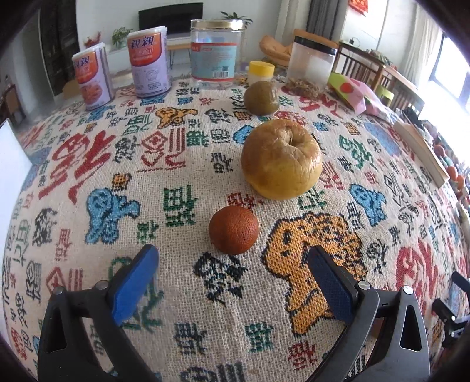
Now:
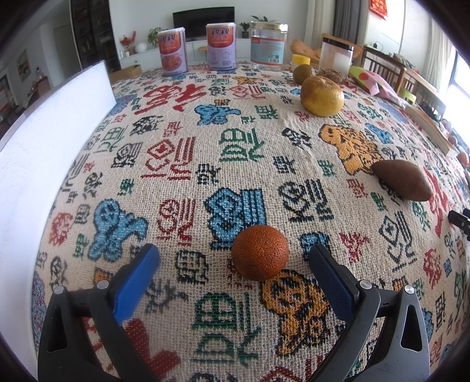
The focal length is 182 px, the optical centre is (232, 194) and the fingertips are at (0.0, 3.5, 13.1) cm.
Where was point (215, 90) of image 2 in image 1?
[122, 146]
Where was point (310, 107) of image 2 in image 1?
[255, 188]
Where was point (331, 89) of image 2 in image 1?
[298, 160]
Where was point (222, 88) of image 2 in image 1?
[132, 141]
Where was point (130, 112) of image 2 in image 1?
[36, 190]
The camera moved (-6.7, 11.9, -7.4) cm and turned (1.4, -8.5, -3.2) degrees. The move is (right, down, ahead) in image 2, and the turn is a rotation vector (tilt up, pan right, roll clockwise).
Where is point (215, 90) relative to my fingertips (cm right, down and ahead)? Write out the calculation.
Match in image 1: (122, 146)
Lens distortion: too large to triangulate
Estimated depth ~ 26.9 cm
Right of the camera ~ -2.9 cm
Down from the camera ~ -17.6 cm
From the fingertips = (right, down, depth) - fingertips = (-2.9, -17.6, 26.9) - (0.0, 3.5, 13.1) = (-2.9, -21.1, 13.8) cm
Is that point where the fingertips would close? no
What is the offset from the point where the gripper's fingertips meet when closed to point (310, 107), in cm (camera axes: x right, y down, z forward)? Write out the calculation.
Match in image 1: (255, 188)
Lens distortion: too large to triangulate
Estimated depth ~ 21.0 cm
Right of the camera ~ 10.5 cm
Down from the camera ~ -11.7 cm
From the fingertips = (right, down, depth) - fingertips = (10.5, -11.7, 21.0) - (0.0, 3.5, 13.1) = (10.5, -15.2, 7.9) cm
Is that point where the fingertips would close? no
